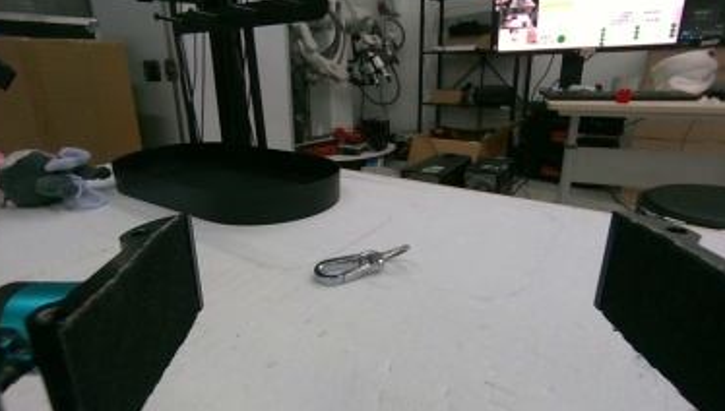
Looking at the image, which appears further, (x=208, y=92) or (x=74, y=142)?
(x=208, y=92)

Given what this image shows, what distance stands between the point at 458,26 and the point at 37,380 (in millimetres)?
3233

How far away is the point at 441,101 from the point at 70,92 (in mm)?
2293

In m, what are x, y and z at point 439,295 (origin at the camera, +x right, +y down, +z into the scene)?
(0.047, 0.055, 0.257)

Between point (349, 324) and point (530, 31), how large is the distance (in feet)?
5.47

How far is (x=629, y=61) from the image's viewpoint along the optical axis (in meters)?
2.47

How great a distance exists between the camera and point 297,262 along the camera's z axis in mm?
302

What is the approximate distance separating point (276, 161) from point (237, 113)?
96.1cm

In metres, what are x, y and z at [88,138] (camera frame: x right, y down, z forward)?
(-1.214, -0.296, 1.825)

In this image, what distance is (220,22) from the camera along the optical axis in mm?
473

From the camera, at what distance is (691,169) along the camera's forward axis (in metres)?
1.51

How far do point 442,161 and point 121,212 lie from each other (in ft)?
5.11

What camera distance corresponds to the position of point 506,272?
0.28 m

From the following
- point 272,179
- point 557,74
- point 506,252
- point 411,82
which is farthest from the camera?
point 411,82

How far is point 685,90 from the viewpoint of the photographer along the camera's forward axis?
1.43m

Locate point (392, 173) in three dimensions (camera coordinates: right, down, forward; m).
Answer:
(0.201, -0.214, 2.848)

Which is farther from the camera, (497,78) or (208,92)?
(497,78)

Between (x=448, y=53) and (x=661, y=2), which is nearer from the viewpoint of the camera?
(x=661, y=2)

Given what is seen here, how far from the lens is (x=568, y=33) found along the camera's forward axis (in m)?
1.55

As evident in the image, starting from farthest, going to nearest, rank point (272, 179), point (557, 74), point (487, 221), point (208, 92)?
point (557, 74) → point (208, 92) → point (272, 179) → point (487, 221)

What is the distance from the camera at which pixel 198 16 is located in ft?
1.56

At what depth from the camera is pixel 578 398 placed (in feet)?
0.58

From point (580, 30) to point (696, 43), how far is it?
1.193ft
